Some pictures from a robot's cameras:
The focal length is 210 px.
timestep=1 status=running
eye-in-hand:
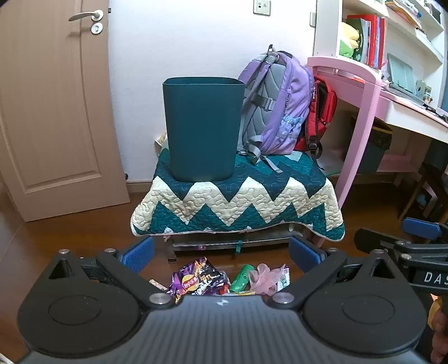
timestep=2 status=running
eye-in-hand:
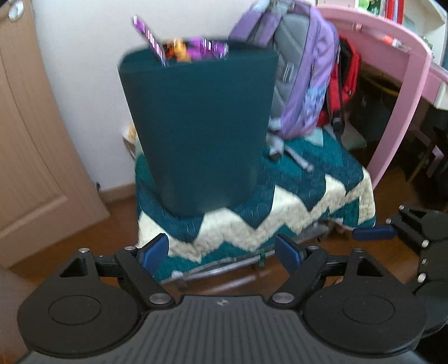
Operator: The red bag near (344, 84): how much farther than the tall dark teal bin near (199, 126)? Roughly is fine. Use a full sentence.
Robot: Taking the tall dark teal bin near (199, 126) as the reference, the red bag near (344, 84) is farther away by 26 cm.
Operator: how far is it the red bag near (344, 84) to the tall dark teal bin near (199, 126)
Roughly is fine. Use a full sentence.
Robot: The real-world distance between the red bag near (344, 84) and the tall dark teal bin near (199, 126) is approximately 54 cm.
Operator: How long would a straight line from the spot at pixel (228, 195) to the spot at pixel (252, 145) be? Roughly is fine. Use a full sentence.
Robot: The real-world distance between the spot at pixel (228, 195) and the spot at pixel (252, 145) is approximately 11 cm.
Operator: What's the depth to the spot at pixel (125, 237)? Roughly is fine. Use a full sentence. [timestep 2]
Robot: The z-distance from the camera to the spot at pixel (125, 237) is 79 cm.
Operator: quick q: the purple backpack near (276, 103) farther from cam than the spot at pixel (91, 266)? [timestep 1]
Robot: Yep.
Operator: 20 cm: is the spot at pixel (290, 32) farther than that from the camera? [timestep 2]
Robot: Yep.
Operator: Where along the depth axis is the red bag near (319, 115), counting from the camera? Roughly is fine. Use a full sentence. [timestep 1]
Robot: The camera's distance to the red bag near (319, 115) comes out to 76 cm.
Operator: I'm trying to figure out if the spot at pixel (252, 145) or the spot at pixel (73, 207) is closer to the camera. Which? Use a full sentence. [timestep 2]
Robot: Between the spot at pixel (73, 207) and the spot at pixel (252, 145), the nearer to the camera turns out to be the spot at pixel (252, 145).
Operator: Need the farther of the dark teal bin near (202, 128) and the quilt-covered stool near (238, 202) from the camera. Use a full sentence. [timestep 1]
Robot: Given the dark teal bin near (202, 128) and the quilt-covered stool near (238, 202), the farther one from the lens is the quilt-covered stool.
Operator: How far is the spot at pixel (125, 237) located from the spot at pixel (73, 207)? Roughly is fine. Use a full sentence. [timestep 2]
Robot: The actual distance between the spot at pixel (125, 237) and the spot at pixel (73, 207) is close to 26 cm.
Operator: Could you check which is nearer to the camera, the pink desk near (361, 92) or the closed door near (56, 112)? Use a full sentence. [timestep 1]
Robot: Checking the pink desk near (361, 92) against the closed door near (56, 112), the one with less depth is the pink desk.
